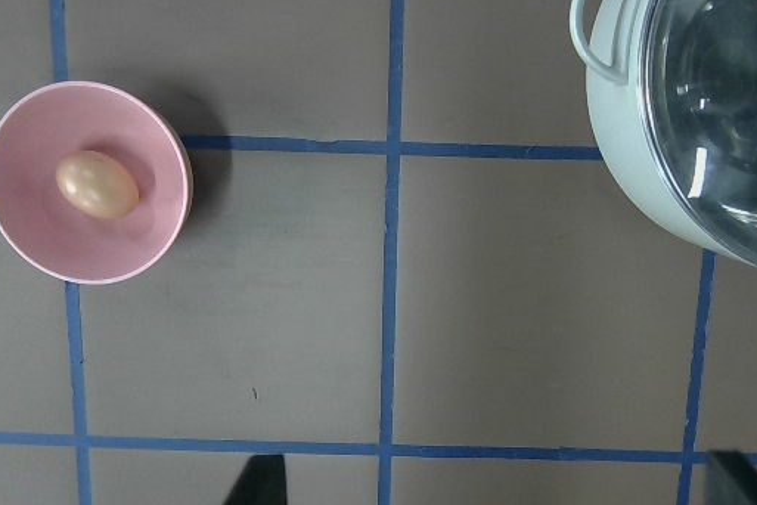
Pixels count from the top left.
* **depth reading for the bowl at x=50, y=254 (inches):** 18.3
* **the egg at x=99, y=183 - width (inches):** 2.2
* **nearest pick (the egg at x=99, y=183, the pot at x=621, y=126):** pot
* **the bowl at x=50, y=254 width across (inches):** 5.3
